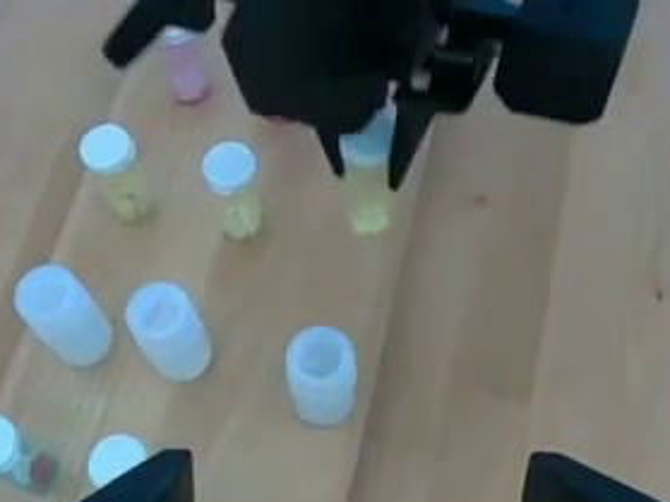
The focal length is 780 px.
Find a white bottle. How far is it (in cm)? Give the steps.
Position in the image: (58, 311)
Edge pixels: (38, 338), (89, 295)
Span in pixels = √((89 − 38)² + (338 − 295)²) = 67 px
Actual span ≈ 3.3 cm
Depth = focal length × actual span / span in pixels = 780 × 3.3 / 67 = 38.4 cm
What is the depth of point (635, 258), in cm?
47.4
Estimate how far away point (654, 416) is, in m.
0.441
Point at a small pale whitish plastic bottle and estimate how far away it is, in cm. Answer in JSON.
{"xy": [106, 147], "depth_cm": 39.7}
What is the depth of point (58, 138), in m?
0.529
